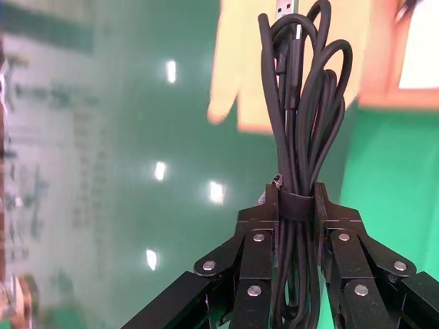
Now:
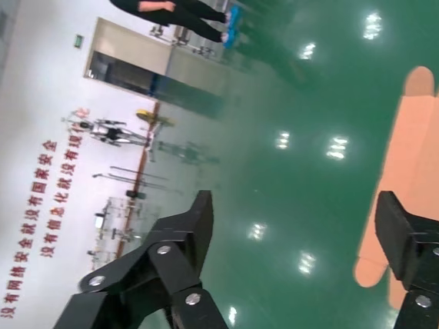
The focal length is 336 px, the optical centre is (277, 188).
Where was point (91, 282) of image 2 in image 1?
on the gripper
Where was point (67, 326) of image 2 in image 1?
on the gripper
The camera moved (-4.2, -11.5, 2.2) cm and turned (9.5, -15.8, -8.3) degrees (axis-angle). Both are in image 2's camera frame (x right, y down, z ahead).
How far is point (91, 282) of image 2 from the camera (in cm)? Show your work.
Match in image 1: it moves with the camera, so can't triangulate
Estimated depth ≈ 10.0 cm
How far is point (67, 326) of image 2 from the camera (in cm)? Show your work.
Match in image 1: it moves with the camera, so can't triangulate
Estimated depth ≈ 8.3 cm
